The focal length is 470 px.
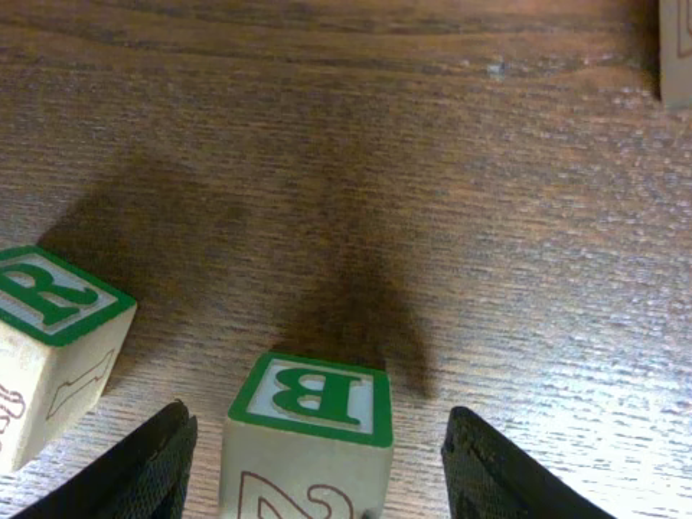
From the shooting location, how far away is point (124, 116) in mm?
98

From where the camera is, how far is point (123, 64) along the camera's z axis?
0.315 feet

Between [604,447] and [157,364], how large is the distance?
0.105 metres

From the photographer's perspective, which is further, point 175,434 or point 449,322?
point 449,322

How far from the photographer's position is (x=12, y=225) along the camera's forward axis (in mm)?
106

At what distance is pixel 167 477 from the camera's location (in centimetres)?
7.9

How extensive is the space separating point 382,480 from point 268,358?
0.117ft

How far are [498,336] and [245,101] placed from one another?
73mm

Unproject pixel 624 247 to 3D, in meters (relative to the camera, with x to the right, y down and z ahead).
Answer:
(0.056, -0.002, 0.098)

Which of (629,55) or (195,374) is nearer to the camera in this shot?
(629,55)

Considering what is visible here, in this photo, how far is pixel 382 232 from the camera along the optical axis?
10.0 centimetres

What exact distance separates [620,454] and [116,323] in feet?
0.378

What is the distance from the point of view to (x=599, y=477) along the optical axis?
109mm

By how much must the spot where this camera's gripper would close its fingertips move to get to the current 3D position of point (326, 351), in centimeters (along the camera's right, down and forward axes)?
(0.2, -1.4, 1.2)

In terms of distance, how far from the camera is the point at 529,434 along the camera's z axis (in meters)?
0.108

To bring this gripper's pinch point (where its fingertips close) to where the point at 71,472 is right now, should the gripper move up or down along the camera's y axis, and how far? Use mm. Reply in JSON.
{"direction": "down", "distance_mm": 22}

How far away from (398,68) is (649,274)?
0.066 meters

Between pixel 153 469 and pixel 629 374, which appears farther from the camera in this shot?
pixel 629 374

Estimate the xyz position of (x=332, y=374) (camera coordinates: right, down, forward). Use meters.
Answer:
(-0.003, 0.024, 0.098)

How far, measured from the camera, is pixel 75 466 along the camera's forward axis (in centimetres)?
11.9

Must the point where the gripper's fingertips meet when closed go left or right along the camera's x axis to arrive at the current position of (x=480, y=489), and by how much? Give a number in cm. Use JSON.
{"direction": "right", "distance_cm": 2.8}

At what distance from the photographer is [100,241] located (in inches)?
4.13

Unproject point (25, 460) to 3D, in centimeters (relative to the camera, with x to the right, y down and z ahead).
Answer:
(-6.3, 4.0, 8.7)

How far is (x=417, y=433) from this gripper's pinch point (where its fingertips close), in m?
0.028
